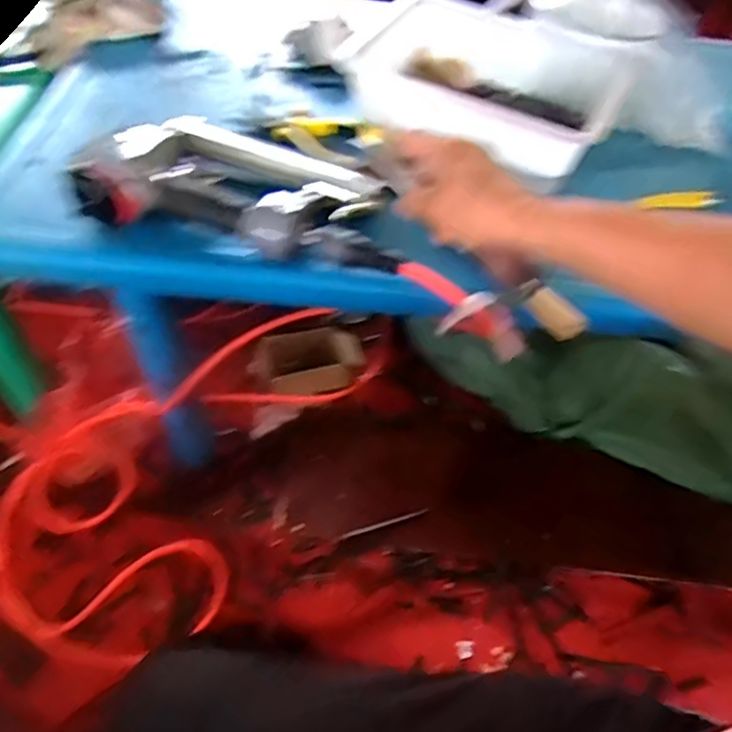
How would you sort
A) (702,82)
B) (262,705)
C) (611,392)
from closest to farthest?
(262,705) → (702,82) → (611,392)

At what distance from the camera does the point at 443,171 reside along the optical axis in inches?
16.12

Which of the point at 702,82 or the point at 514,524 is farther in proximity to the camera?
the point at 514,524

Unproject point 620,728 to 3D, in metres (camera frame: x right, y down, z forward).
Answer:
(0.147, 0.210, 0.350)

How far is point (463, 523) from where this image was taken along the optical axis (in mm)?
879

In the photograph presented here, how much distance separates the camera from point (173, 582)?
828 mm

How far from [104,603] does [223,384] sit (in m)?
0.344

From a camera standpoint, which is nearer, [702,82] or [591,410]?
[702,82]

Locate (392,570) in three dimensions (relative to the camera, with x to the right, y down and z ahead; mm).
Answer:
(37, 288, 850)

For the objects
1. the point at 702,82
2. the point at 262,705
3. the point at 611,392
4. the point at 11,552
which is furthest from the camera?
the point at 611,392

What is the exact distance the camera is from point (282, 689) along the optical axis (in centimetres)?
37.4

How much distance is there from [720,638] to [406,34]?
2.985 feet

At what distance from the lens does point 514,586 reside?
0.844m

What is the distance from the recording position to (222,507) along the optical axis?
0.882 m

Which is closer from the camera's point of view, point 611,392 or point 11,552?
point 11,552

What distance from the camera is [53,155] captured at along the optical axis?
0.585 meters

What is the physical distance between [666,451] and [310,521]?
565 millimetres

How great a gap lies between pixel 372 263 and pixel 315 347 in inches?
20.91

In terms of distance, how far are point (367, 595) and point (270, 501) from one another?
0.195 meters

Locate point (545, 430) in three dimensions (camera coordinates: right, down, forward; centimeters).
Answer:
(30.1, 10.7, 101.1)

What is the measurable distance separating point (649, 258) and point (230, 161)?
387 millimetres

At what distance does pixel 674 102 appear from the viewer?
0.659 m

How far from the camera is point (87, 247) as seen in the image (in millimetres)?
521
